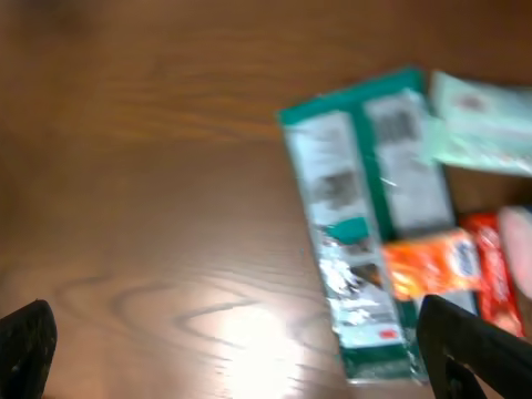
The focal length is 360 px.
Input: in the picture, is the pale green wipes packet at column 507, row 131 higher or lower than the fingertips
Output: higher
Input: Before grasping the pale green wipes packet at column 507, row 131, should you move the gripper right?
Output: yep
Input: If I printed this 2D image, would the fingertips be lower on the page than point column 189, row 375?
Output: nope
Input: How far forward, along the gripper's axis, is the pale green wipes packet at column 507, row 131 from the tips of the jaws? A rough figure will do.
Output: 0.24 m
